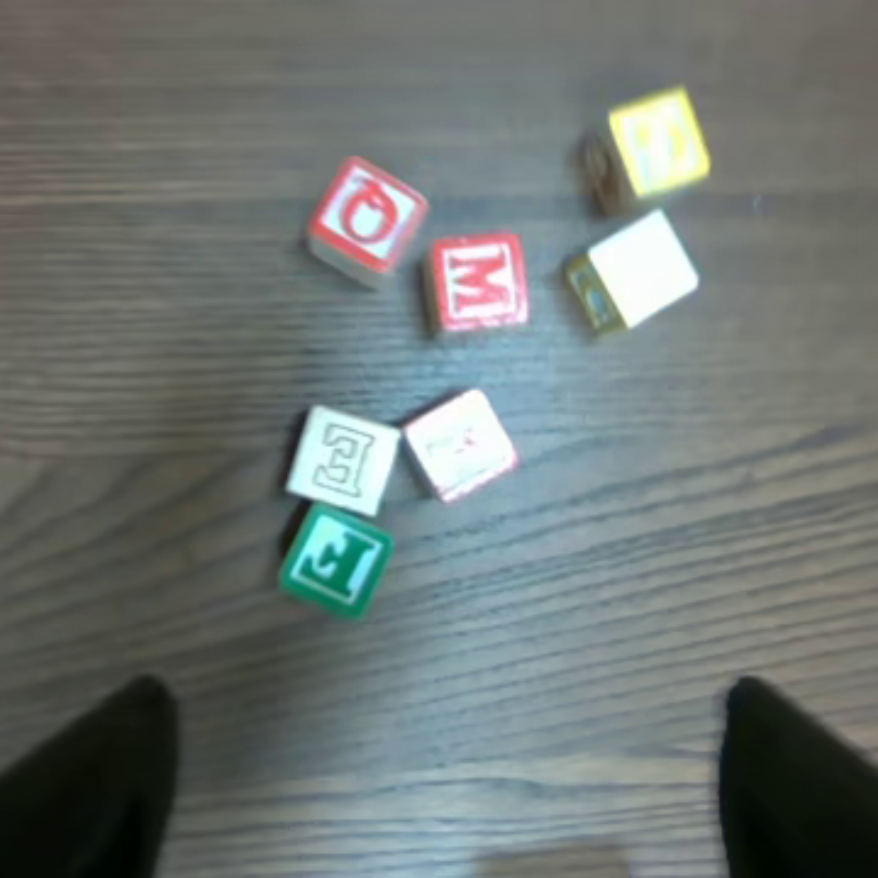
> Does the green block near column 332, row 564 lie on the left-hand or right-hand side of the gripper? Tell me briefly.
Left, I think.
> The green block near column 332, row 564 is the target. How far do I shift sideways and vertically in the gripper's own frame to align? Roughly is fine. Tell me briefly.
You'd move 33mm to the left and 77mm down.
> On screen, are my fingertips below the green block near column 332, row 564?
Yes.
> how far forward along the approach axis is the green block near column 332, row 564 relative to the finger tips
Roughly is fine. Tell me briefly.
142mm in the pointing direction.
